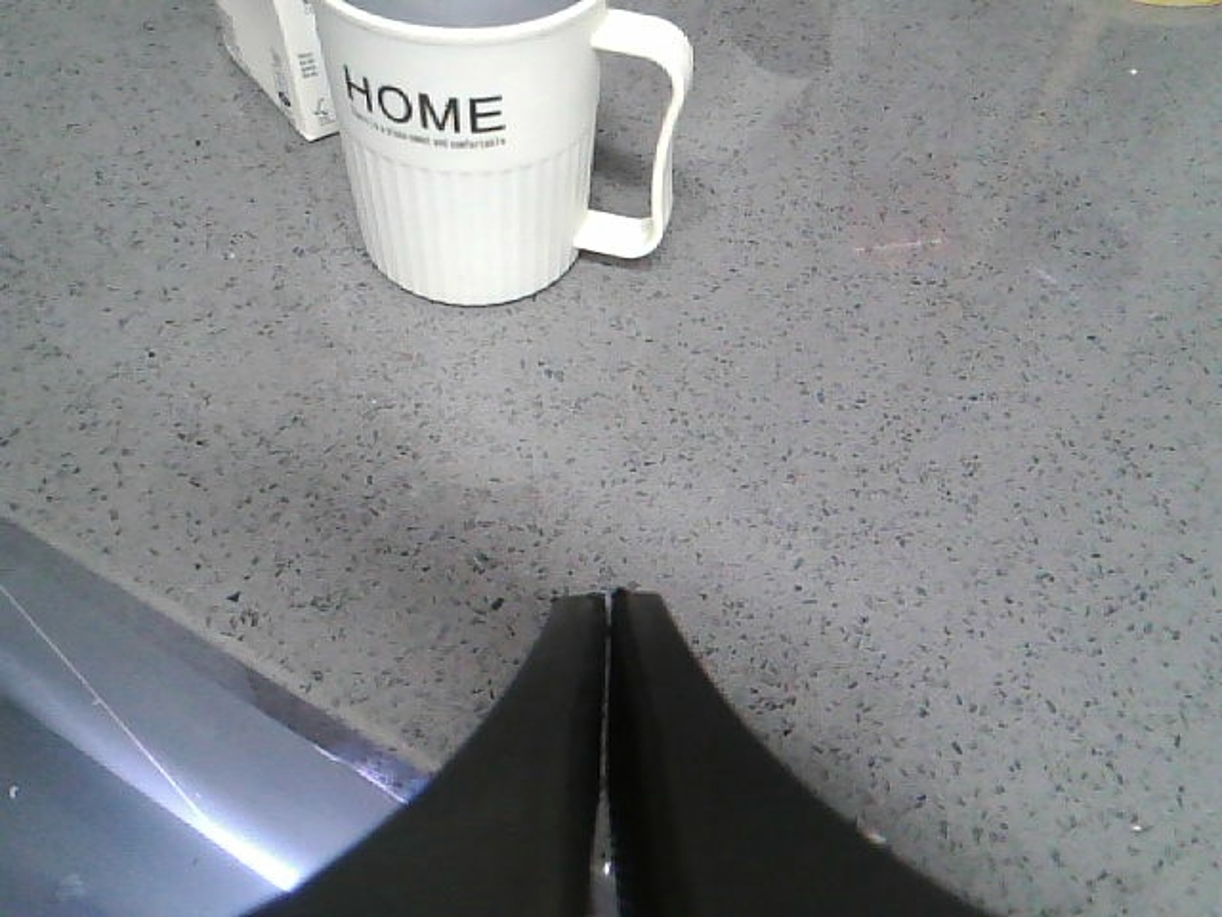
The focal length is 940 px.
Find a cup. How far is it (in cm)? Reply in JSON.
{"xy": [464, 96], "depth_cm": 25.1}
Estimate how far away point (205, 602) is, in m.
0.24
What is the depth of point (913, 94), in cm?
41.0
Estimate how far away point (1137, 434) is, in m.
0.30
